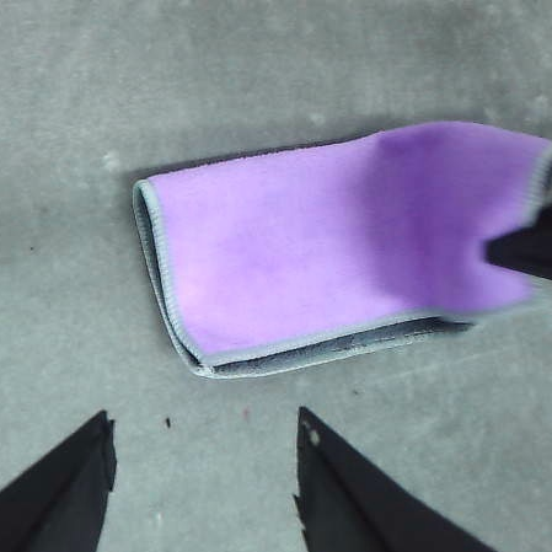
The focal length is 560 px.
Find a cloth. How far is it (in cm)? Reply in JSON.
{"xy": [293, 258], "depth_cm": 30.8}
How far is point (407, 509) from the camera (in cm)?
8.5
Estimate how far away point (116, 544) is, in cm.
28.0
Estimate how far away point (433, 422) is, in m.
0.346
